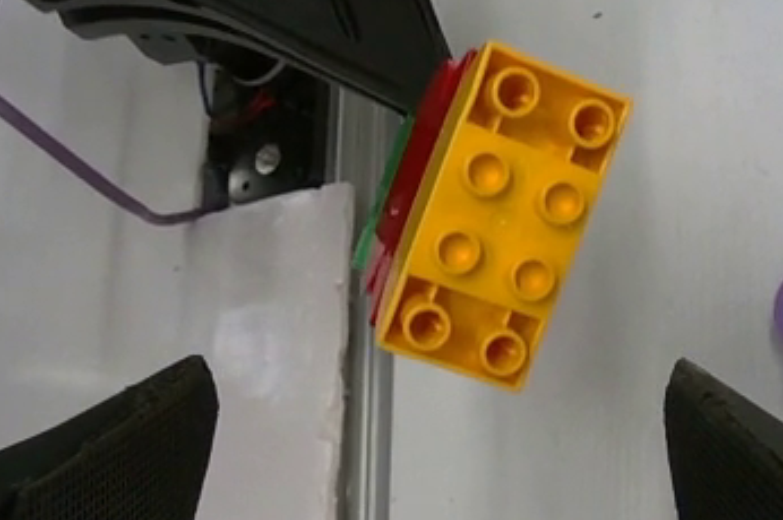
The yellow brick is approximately 0.033 m in width.
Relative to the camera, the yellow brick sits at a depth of 0.171 m.
